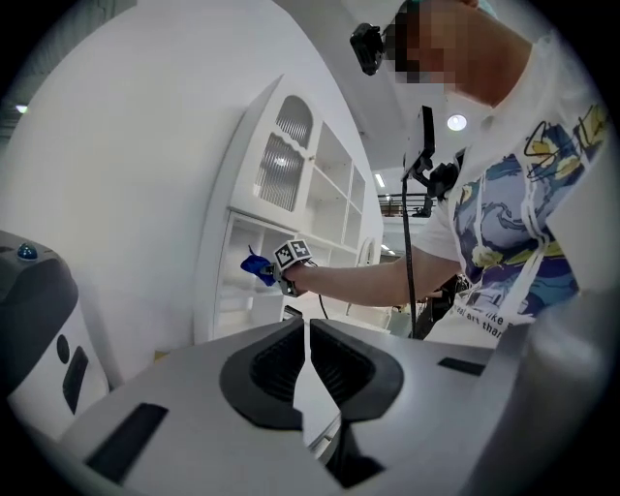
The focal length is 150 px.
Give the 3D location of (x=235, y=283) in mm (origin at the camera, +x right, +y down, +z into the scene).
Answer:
(-291, 140, 551)

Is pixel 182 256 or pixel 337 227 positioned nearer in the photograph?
pixel 182 256

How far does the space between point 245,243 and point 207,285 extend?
31.7cm

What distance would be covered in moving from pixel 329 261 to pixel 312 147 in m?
0.882

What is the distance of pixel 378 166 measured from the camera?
415.3cm

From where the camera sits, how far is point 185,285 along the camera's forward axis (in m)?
0.443

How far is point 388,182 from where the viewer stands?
4474 millimetres

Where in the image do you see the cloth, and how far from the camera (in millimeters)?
(255, 266), 490 millimeters

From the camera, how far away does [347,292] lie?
343 millimetres

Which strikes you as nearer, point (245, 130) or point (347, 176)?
point (245, 130)

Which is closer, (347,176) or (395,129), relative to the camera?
(347,176)

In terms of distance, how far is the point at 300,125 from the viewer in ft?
1.661

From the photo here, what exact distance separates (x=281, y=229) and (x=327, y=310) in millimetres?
895

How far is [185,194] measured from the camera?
41.7 cm

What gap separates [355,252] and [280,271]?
80.5cm

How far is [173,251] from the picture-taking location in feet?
1.343

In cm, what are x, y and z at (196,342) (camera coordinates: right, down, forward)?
(-43.9, 37.0, 43.4)

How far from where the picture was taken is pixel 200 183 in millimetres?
447
